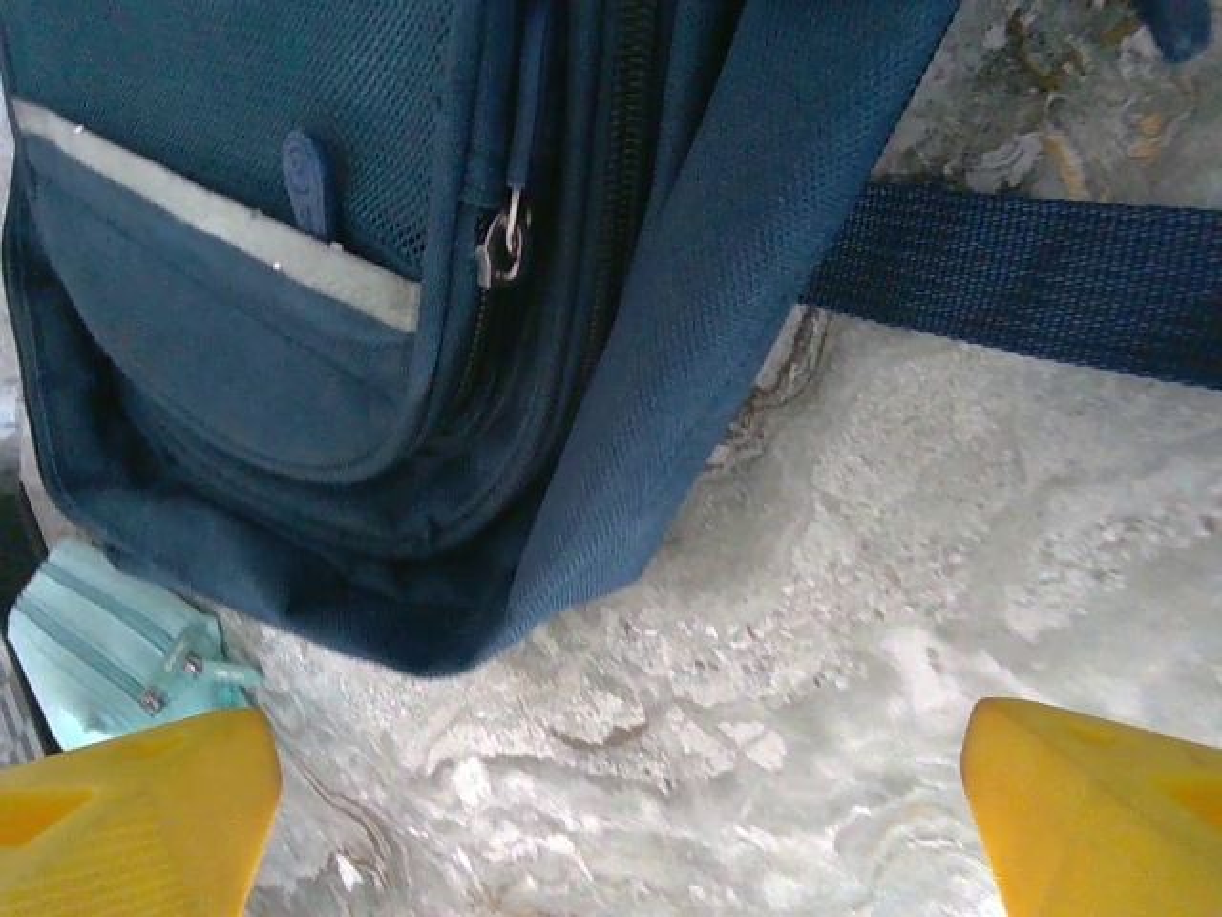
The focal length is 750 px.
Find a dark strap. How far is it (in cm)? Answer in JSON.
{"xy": [1032, 277], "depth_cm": 11.6}
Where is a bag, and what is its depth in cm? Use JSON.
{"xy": [289, 287], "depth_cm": 15.1}
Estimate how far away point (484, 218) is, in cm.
12.0
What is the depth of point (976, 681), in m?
0.138
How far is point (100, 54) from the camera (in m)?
0.198
